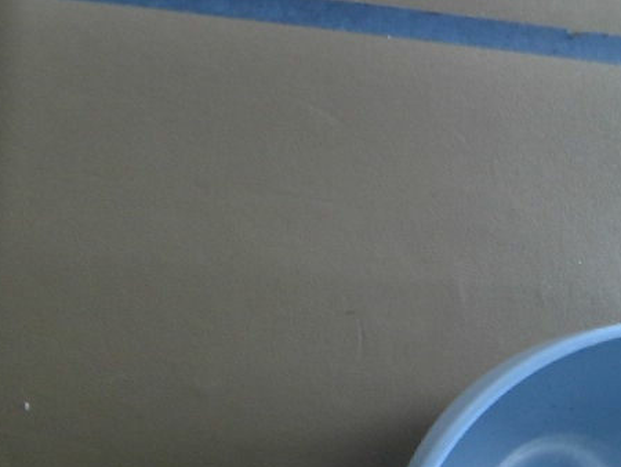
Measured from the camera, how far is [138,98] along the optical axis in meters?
0.198

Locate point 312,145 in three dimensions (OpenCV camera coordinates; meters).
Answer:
(0.001, -0.027, 0.200)

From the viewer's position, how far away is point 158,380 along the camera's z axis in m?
0.193

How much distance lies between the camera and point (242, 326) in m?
0.195

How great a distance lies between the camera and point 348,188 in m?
0.200

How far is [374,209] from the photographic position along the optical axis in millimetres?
200

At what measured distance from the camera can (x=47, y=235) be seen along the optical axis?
194mm

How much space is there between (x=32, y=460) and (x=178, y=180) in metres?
0.092

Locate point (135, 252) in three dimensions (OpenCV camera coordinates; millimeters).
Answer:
(-52, 6, 195)

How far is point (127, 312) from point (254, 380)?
4.3 cm

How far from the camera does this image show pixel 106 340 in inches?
7.59

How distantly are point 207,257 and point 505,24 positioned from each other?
121mm

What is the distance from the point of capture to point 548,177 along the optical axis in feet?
0.669

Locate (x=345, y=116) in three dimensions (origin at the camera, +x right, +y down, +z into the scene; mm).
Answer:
(11, -36, 201)

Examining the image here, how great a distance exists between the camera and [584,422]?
18.3cm

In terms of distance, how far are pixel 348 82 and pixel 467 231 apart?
0.060 m

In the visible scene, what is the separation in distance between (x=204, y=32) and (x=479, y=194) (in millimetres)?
99

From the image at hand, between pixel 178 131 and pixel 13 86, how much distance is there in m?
0.050
